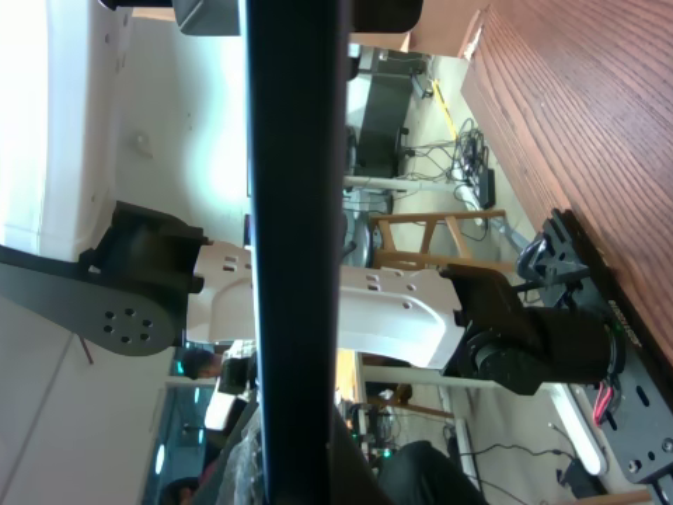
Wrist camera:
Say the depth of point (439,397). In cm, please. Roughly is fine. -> 307cm.
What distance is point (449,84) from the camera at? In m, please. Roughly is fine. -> 3.07m.
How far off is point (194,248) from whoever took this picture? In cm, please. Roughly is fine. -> 33cm.
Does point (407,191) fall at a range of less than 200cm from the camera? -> No.
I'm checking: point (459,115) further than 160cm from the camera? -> Yes.
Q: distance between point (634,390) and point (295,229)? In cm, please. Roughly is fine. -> 40cm.
